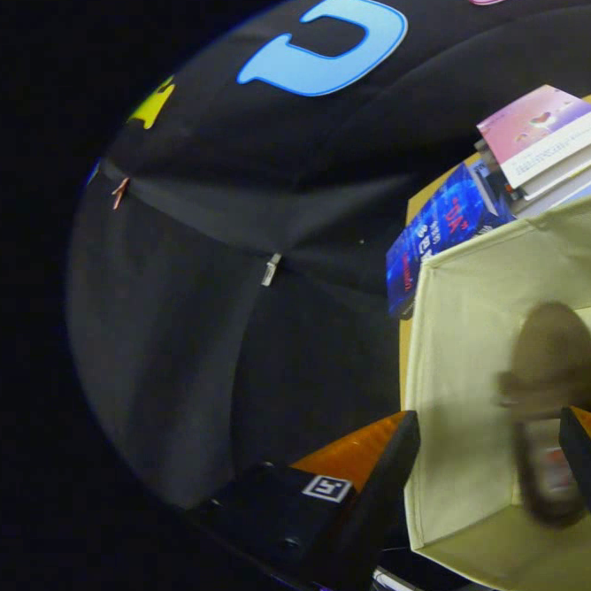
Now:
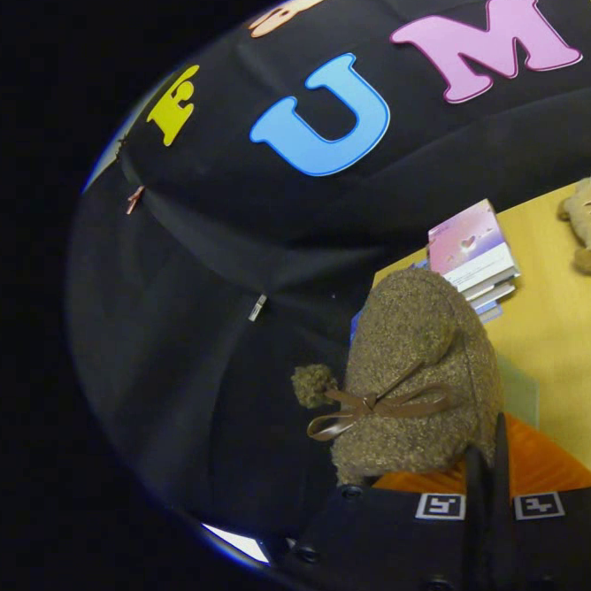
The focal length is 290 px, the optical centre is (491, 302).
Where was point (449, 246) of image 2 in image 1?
[514, 128]
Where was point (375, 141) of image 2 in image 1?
[392, 46]
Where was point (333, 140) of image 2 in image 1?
[340, 55]
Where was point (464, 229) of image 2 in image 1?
[529, 111]
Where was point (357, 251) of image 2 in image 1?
[383, 181]
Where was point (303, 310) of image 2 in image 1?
[327, 264]
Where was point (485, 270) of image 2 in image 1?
[582, 136]
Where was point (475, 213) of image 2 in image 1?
[539, 96]
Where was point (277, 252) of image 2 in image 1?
[286, 200]
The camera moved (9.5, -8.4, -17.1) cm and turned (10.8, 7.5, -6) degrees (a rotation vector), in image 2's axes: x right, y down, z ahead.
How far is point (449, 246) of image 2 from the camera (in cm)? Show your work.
Same point in image 1: (514, 128)
Lens distortion: too large to triangulate
Estimated depth ≈ 56.9 cm
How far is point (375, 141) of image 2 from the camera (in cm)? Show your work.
Same point in image 1: (392, 46)
Lens distortion: too large to triangulate
Estimated depth ≈ 53.8 cm
